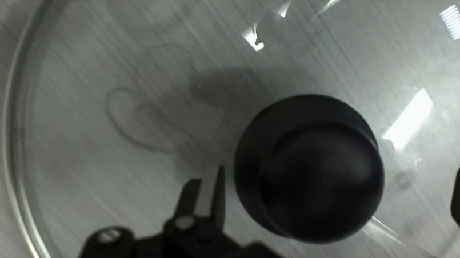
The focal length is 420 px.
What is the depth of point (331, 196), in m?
0.147
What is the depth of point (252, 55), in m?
0.197
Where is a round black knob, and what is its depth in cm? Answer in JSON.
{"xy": [307, 175], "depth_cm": 14.6}
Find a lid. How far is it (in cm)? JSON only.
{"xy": [198, 24], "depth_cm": 19.1}
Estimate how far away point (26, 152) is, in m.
0.197
